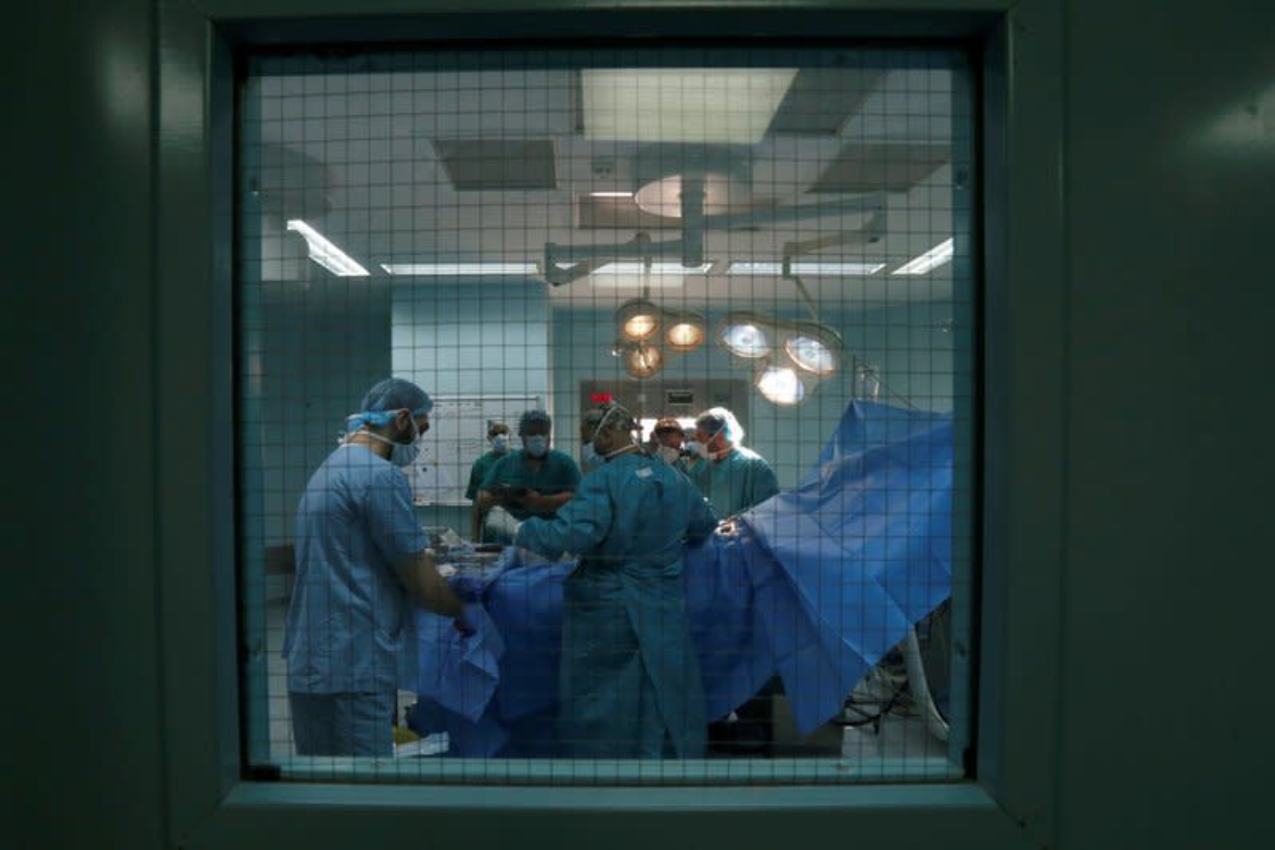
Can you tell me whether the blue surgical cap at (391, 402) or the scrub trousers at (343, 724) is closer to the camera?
scrub trousers
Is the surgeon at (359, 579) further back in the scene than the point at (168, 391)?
yes
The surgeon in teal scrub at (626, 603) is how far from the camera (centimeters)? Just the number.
278.1
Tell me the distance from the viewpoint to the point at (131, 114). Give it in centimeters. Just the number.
141.5
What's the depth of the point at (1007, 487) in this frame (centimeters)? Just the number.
142.3
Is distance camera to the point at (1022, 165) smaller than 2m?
yes
